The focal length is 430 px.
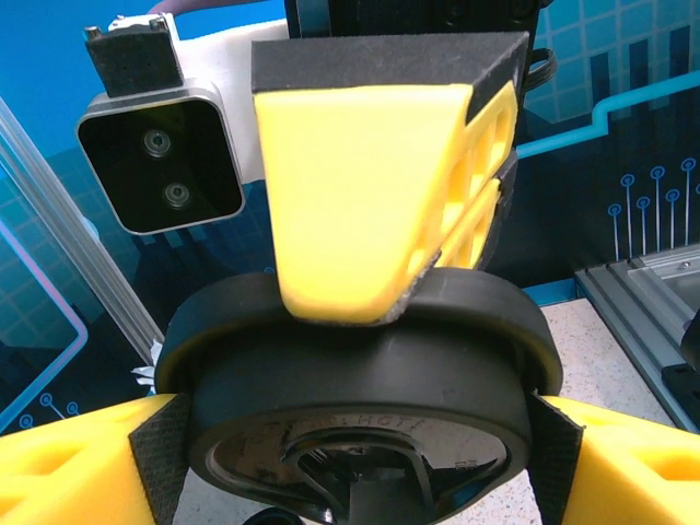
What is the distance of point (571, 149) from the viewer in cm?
55.4

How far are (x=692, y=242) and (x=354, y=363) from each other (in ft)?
2.38

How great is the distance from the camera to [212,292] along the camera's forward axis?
0.234 feet

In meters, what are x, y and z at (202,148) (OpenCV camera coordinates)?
(-0.045, -0.035, 0.130)

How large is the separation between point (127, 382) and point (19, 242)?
0.28 meters

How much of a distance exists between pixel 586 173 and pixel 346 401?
61.2 cm

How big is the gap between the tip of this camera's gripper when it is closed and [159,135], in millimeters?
98

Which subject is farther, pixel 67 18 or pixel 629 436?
pixel 67 18

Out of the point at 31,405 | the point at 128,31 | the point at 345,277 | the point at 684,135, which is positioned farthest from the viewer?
the point at 31,405

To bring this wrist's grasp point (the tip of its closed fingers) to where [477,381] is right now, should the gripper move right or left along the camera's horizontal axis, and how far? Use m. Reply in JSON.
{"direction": "right", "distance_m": 0.020}

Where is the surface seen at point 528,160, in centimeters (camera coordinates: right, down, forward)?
(23.9, -13.6, 56.6)

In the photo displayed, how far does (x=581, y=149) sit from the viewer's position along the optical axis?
1.815 feet

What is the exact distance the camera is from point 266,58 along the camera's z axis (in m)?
0.07

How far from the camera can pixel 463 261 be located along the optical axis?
94 millimetres

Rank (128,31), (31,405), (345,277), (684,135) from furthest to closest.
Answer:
(31,405), (684,135), (128,31), (345,277)

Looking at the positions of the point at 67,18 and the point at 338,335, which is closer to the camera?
the point at 338,335

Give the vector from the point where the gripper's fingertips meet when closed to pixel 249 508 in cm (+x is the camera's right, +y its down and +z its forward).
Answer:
(-11.4, 24.4, 38.4)

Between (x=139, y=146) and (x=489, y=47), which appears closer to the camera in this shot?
(x=489, y=47)

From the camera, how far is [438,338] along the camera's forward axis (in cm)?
6.9

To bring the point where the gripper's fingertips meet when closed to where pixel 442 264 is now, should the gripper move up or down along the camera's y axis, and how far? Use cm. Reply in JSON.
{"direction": "up", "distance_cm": 3.4}

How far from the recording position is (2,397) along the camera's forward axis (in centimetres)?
53.8

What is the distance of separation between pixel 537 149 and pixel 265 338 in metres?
0.58

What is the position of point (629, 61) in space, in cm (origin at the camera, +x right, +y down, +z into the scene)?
(33.2, -23.8, 50.0)

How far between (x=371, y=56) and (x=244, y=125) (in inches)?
2.98

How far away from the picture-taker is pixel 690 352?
336mm

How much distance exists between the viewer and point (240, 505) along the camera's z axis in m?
0.48

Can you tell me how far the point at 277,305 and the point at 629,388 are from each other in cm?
50.8
